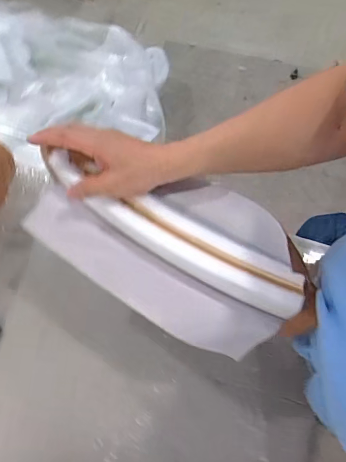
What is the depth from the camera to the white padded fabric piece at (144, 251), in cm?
50.2
